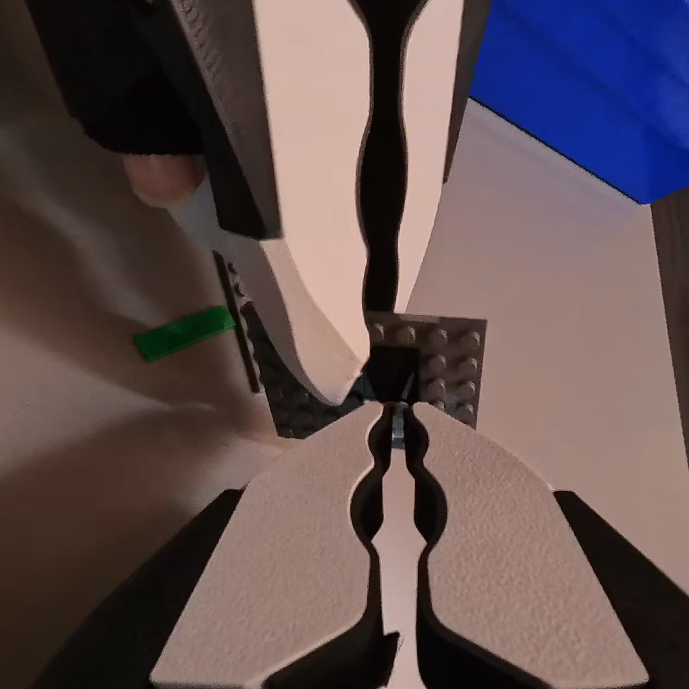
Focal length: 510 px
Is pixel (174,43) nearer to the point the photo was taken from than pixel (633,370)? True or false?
true

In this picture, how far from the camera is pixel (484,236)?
286 mm

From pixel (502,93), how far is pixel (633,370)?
190 mm

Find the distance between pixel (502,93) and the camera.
315 mm

